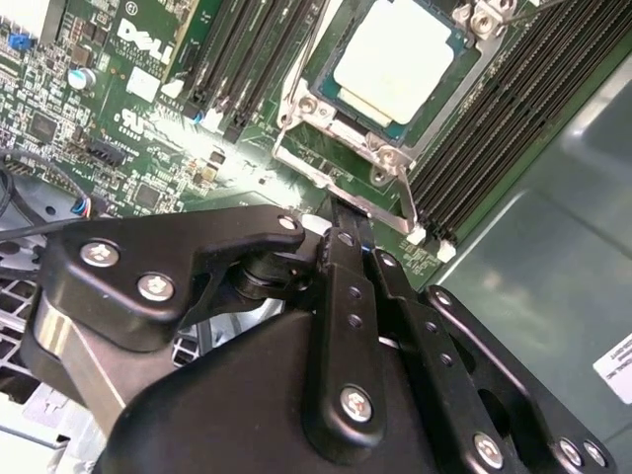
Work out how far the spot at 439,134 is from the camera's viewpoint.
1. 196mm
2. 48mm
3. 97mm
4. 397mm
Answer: 1.
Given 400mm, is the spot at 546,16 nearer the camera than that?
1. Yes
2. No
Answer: 1.
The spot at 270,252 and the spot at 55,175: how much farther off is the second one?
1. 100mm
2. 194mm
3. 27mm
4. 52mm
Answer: 1.
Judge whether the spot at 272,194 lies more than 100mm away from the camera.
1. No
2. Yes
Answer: 2.
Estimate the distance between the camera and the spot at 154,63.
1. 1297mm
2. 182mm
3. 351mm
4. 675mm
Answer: 2.
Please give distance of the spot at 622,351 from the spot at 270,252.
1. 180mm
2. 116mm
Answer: 2.
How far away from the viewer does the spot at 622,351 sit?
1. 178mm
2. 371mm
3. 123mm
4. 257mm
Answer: 3.
